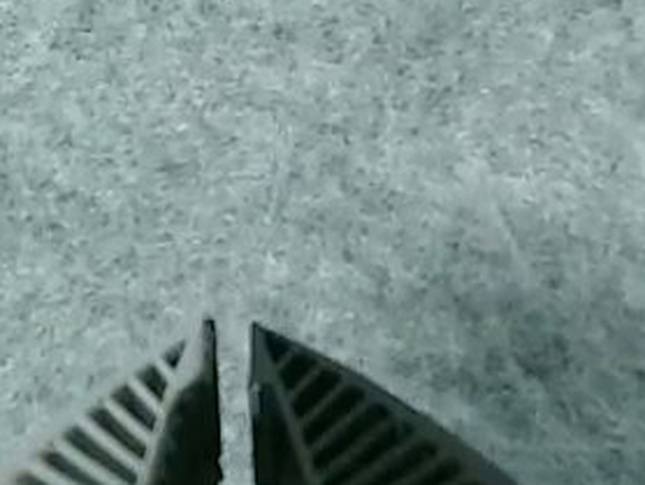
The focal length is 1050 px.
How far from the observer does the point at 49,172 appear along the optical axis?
170mm

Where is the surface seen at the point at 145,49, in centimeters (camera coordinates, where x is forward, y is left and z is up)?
(17.1, 2.9, 3.2)

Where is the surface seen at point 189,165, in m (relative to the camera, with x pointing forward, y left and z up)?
(0.167, 0.021, 0.012)

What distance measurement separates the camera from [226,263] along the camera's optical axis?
0.163m

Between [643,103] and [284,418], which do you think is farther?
[643,103]

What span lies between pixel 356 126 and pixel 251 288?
3.0 centimetres

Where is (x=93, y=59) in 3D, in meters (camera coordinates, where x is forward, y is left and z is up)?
(0.173, 0.038, 0.030)

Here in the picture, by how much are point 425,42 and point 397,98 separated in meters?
0.010

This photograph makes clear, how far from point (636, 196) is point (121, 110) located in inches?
3.21

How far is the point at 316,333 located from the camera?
0.523ft

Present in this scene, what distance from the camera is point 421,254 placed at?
15.9 centimetres

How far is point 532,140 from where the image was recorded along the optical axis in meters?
0.159

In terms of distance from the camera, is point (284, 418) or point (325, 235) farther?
point (325, 235)

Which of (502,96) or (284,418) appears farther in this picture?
(502,96)

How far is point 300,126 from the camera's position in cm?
16.5

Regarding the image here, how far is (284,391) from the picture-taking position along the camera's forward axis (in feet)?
0.391

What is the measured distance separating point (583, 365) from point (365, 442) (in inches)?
2.19

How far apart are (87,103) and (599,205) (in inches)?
3.27

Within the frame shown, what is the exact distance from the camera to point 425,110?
162mm

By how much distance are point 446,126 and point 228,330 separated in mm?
46

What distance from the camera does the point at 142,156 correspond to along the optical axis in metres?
0.168
